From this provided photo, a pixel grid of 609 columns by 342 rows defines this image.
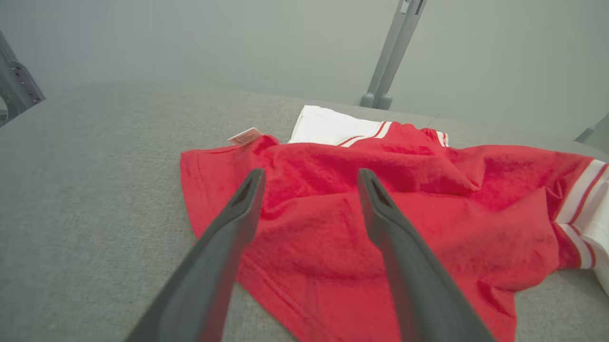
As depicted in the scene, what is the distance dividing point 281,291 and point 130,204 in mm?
142

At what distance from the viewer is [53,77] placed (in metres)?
0.564

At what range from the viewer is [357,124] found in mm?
307

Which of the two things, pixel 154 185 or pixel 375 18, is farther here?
pixel 375 18

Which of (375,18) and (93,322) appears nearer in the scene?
(93,322)

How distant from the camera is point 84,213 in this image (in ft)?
0.580

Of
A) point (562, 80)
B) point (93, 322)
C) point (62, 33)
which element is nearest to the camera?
point (93, 322)

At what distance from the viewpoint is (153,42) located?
1.710 feet

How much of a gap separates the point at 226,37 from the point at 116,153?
408 mm

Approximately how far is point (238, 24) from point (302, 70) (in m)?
0.178

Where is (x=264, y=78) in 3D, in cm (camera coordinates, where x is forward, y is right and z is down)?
(60.0, -10.4, -22.1)

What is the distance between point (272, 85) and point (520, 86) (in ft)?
2.348

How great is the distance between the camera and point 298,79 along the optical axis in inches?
23.87

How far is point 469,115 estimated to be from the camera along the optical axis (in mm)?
723

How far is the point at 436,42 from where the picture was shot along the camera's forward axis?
21.99 inches

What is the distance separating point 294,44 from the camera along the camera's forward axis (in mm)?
542

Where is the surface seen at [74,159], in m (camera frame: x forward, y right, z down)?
(0.213, -0.221, -0.004)

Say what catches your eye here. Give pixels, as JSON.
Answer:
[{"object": "small label", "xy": [244, 137]}]
